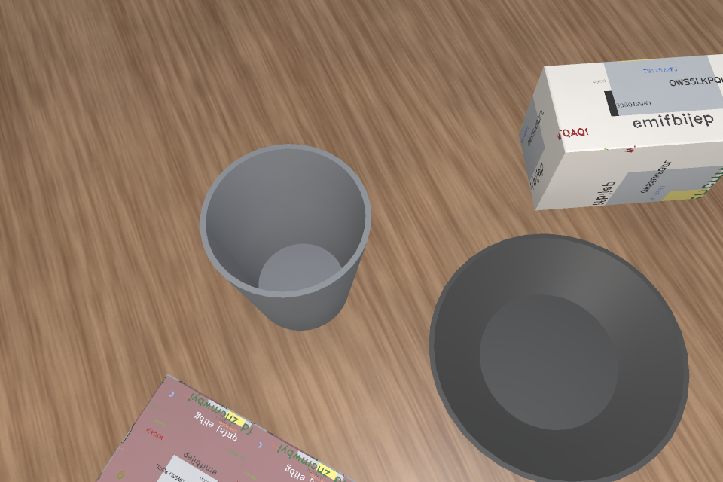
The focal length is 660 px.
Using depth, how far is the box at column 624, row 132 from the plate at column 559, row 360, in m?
0.140m
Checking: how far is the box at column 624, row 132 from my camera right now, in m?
0.381m
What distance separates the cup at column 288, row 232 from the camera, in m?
0.416m
